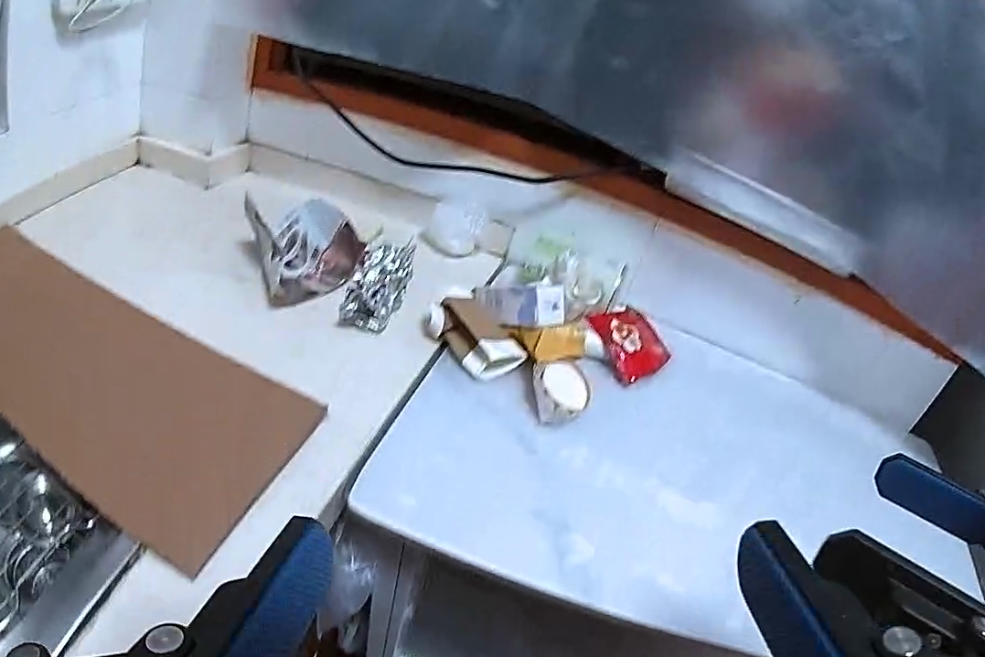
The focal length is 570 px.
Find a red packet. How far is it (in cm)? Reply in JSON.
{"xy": [628, 344], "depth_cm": 57.1}
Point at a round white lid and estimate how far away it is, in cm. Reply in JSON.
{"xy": [562, 388], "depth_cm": 48.9}
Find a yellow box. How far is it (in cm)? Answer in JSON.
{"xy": [558, 339], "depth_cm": 51.5}
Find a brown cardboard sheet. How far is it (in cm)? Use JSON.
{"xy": [114, 374], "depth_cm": 36.3}
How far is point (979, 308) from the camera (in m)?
0.491
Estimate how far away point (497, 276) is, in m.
0.653
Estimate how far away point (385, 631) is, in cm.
51.9
